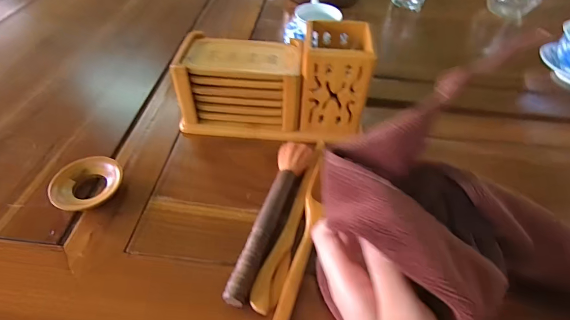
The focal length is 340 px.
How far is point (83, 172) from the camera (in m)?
0.294
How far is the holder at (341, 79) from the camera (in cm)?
33.8
